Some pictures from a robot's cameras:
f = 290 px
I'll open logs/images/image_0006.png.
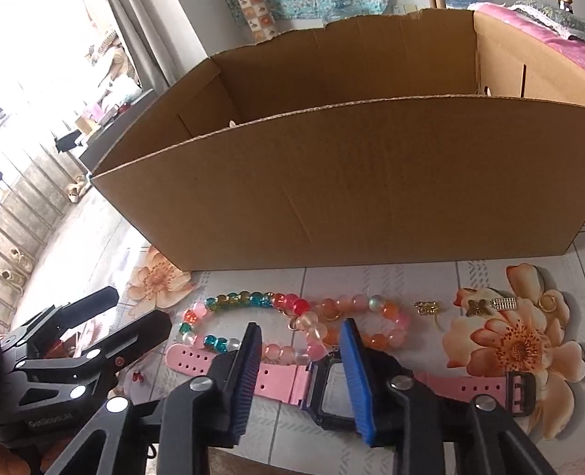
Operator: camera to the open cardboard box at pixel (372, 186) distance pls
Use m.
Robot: 0.12 metres
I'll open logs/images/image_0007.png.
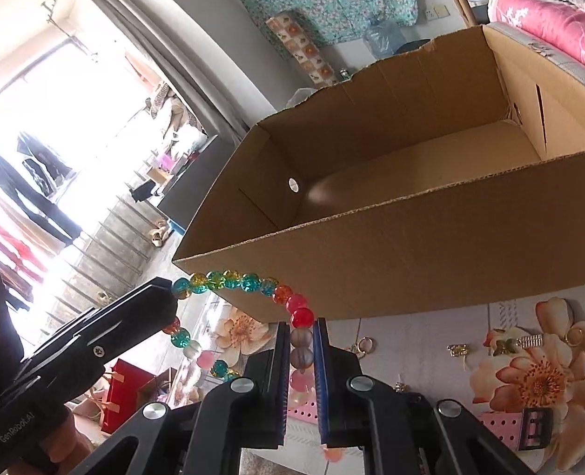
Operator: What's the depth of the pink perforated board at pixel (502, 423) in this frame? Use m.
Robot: 0.10 metres
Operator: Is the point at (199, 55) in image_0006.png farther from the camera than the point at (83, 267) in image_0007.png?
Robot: No
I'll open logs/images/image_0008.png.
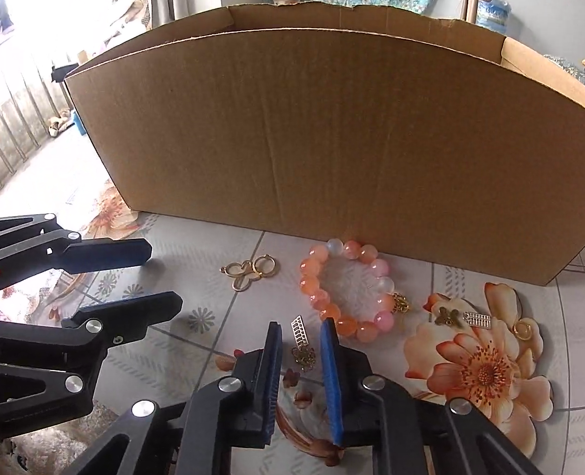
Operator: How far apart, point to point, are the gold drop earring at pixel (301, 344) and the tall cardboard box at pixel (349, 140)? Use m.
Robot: 0.09 metres
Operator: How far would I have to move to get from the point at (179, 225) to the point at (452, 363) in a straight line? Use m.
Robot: 0.18 metres
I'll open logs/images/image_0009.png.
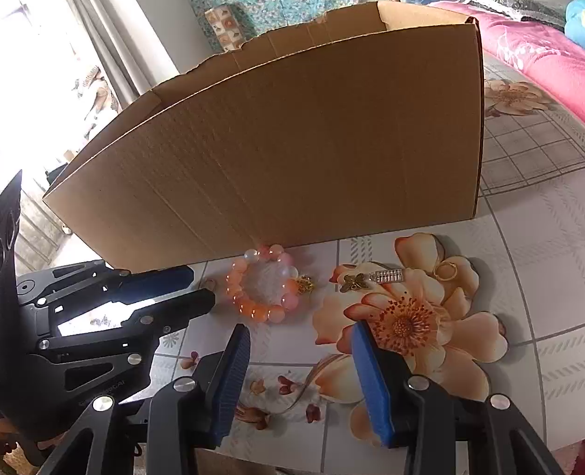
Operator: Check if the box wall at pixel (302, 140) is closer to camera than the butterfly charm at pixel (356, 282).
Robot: Yes
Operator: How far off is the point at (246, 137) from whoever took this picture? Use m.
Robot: 0.12 metres
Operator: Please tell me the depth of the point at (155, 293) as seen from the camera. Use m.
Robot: 0.18 metres
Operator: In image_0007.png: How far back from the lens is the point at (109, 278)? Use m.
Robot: 2.08 metres
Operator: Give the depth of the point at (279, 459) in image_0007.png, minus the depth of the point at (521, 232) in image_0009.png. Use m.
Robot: 0.05 metres
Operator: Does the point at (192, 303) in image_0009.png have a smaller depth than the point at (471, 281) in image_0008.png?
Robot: No
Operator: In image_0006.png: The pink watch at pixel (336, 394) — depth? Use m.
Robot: 0.12 metres
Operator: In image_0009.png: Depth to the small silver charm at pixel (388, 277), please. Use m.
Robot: 0.15 metres
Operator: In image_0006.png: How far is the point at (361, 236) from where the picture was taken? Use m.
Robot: 0.15 metres
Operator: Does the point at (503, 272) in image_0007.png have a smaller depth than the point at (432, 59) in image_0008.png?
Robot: No
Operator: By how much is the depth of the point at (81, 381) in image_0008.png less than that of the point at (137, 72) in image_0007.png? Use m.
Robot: 1.89 metres
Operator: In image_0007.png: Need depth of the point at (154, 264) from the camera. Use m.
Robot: 2.15 metres
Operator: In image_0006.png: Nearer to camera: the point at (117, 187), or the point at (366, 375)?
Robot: The point at (366, 375)
